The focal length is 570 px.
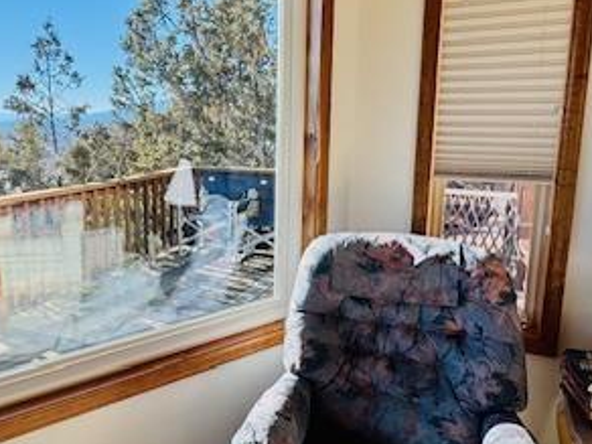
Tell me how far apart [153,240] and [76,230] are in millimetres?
311

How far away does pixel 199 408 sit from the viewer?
81.0 inches

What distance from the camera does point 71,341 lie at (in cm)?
177

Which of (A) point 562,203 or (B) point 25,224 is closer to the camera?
(B) point 25,224

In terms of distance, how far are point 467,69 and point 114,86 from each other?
137 cm

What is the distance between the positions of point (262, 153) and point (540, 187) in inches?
41.4

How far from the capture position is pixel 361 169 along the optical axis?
2.56m

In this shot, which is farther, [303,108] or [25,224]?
[303,108]

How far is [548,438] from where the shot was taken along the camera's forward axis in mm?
2487

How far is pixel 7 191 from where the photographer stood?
1.55 metres

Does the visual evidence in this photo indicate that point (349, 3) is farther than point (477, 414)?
Yes

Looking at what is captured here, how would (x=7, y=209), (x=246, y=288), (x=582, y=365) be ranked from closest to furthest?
1. (x=7, y=209)
2. (x=582, y=365)
3. (x=246, y=288)

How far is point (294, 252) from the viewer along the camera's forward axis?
243 cm

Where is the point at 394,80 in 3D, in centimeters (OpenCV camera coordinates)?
(39, -60, 244)

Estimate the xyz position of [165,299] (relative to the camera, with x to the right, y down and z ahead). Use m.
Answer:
(-0.49, 0.28, 2.06)

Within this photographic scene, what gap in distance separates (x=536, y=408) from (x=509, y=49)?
55.4 inches

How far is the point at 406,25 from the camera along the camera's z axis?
239 cm

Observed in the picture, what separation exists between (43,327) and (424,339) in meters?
1.20

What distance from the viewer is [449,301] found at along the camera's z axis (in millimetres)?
1844

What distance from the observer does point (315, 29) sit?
88.9 inches

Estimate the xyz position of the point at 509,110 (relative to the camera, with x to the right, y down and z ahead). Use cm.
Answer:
(79, -43, 230)

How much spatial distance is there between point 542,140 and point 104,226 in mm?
1632

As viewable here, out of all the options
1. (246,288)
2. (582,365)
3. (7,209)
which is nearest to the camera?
(7,209)
